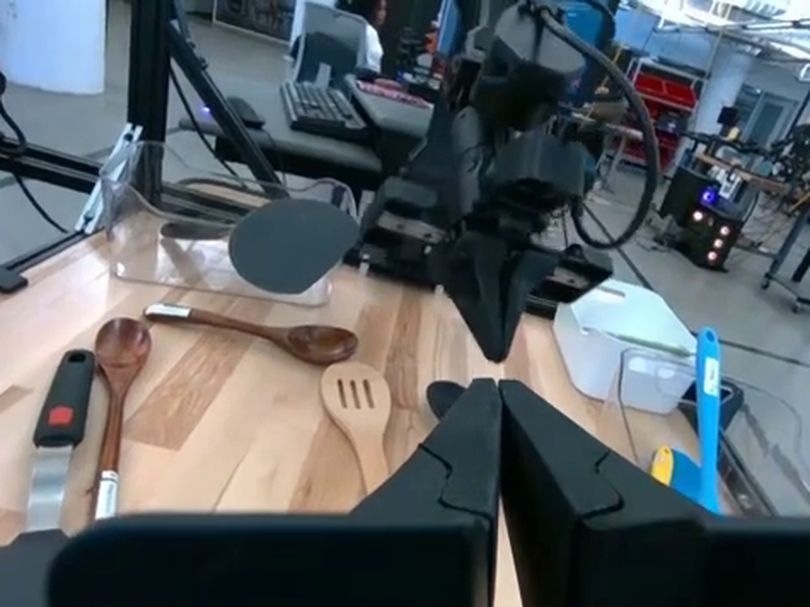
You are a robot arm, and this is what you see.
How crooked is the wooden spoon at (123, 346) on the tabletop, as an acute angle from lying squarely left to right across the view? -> approximately 65°
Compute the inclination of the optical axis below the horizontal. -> approximately 25°
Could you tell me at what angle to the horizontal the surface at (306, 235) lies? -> approximately 44°
